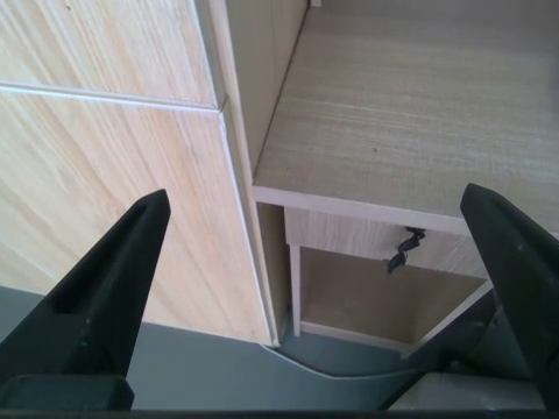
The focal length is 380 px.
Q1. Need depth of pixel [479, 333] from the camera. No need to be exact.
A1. 99 cm

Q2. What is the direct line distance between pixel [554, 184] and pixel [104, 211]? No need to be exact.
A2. 49 cm

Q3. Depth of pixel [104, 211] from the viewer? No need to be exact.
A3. 46 cm

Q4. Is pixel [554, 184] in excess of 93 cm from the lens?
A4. no

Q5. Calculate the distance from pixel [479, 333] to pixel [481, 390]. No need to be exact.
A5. 14 cm

